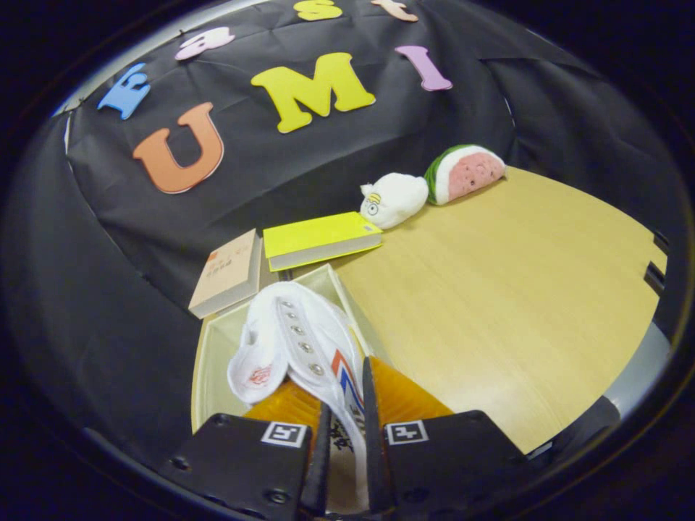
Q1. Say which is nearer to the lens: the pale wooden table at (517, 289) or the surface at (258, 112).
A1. the pale wooden table at (517, 289)

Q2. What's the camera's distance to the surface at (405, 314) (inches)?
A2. 14.9 in

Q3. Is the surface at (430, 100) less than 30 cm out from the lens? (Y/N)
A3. N

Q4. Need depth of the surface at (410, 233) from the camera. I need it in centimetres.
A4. 56.6 cm

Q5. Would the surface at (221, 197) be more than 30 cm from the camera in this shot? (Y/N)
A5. Y

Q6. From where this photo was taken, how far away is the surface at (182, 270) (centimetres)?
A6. 73.1 cm

